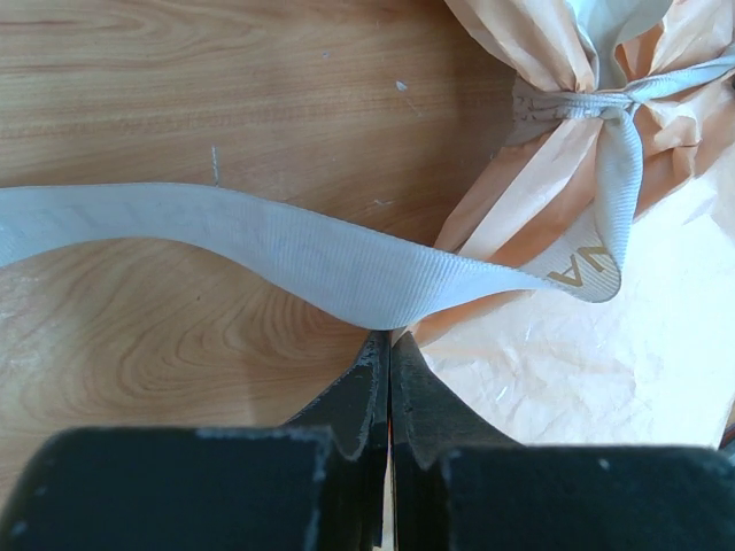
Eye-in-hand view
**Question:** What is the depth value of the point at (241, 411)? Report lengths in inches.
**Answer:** 6.3 in

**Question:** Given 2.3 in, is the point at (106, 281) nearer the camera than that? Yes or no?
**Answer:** no

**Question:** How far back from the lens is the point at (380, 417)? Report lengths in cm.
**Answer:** 8.6 cm

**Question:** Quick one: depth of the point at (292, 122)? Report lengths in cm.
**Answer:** 15.3 cm

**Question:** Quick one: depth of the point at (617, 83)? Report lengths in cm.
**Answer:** 12.5 cm

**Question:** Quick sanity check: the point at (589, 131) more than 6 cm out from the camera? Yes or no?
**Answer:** yes

